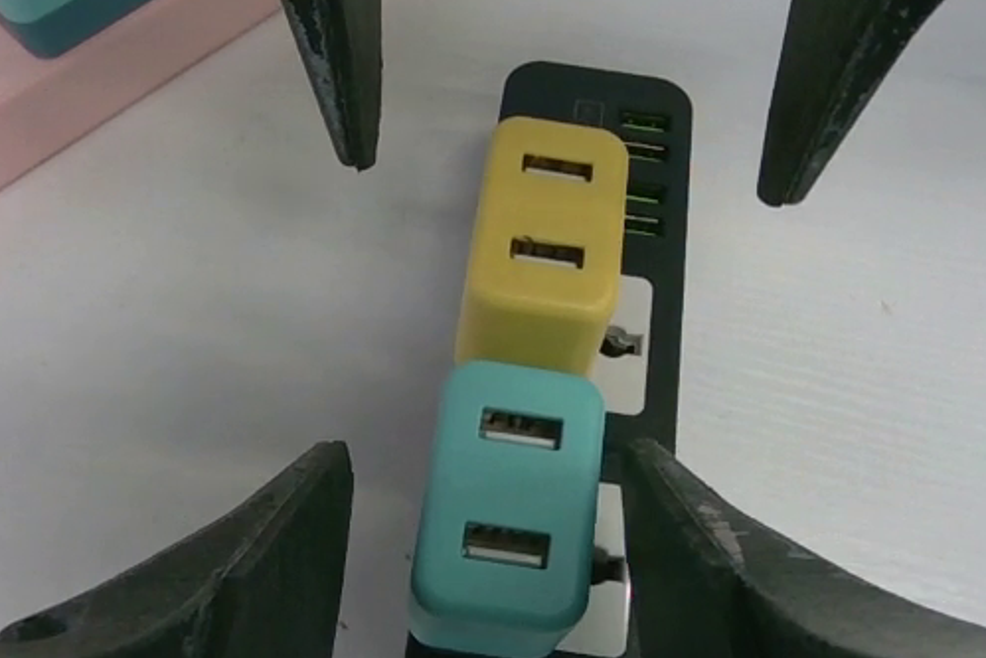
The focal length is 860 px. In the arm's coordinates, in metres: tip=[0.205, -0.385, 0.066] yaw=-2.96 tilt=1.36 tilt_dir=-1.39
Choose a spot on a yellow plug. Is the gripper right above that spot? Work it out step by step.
Yellow plug: pixel (544, 265)
Spot straight below the gripper: (486, 459)
Error right in the picture ≈ 0.010 m
Error up in the picture ≈ 0.027 m
Picture right, in the arm's axes = (cos(yaw), sin(yaw)) = (cos(-2.96), sin(-2.96)) = (-0.984, -0.181)
Picture up, in the arm's axes = (-sin(yaw), cos(yaw)) = (0.181, -0.984)
Move = error right × picture right + error up × picture up = 0.010 × (-0.984, -0.181) + 0.027 × (0.181, -0.984) = (-0.005, -0.028) m
Target = tip + move = (0.205, -0.385) + (-0.005, -0.028) = (0.200, -0.413) m
Length of the move = √((-0.005)² + (-0.028)²) = 0.028 m
Lined up (within 0.02 m)? 0.028 ≥ 0.02, so no
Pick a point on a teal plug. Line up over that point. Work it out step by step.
Teal plug: pixel (504, 548)
Spot straight below the gripper: (486, 459)
Error right in the picture ≈ 0.002 m
Error up in the picture ≈ -0.020 m
Picture right, in the arm's axes = (cos(yaw), sin(yaw)) = (cos(-2.96), sin(-2.96)) = (-0.984, -0.181)
Picture up, in the arm's axes = (-sin(yaw), cos(yaw)) = (0.181, -0.984)
Move = error right × picture right + error up × picture up = 0.002 × (-0.984, -0.181) + (-0.020) × (0.181, -0.984) = (-0.006, 0.019) m
Target = tip + move = (0.205, -0.385) + (-0.006, 0.019) = (0.199, -0.366) m
Length of the move = √((-0.006)² + 0.019²) = 0.01992 m
Lined up before moving (within 0.02 m)? 0.01992 < 0.02, so yes
